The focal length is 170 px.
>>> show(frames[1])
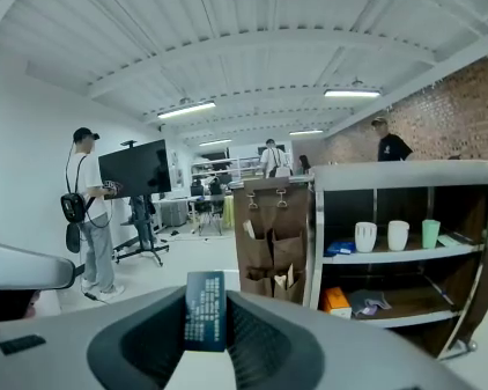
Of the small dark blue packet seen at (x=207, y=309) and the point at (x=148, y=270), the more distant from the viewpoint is the point at (x=148, y=270).
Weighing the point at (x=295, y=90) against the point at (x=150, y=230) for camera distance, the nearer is the point at (x=150, y=230).
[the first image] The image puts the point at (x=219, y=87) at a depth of 299 cm.
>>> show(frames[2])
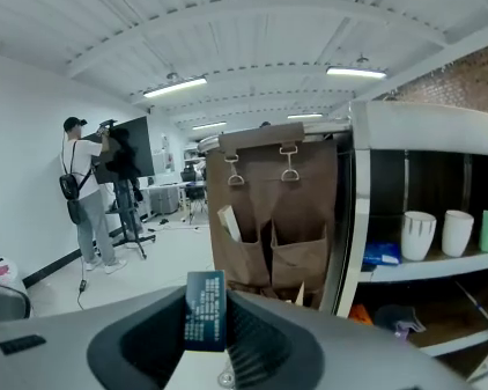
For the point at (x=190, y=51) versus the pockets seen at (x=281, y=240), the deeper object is the point at (x=190, y=51).
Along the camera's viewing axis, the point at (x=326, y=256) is 29 cm out.
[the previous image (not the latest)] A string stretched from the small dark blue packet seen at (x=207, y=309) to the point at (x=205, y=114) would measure 452 cm.
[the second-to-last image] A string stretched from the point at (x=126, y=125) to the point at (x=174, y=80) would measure 144 cm.
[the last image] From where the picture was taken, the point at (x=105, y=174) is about 176 cm away.
